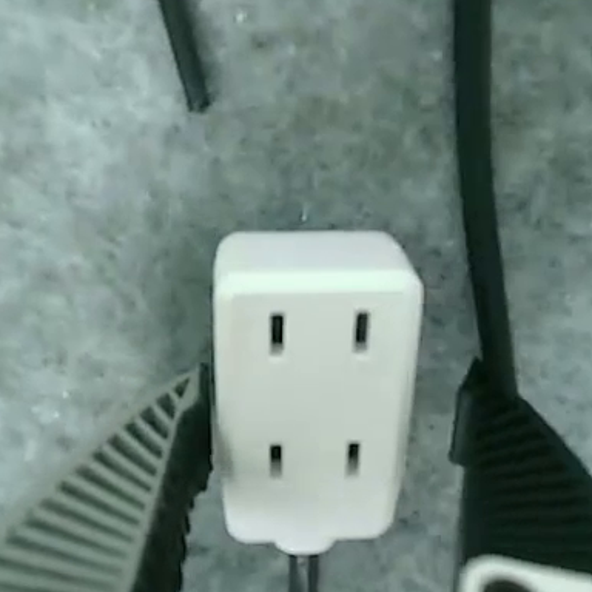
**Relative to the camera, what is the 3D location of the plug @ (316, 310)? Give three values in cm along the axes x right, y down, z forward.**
(0.4, 0.5, 9.7)

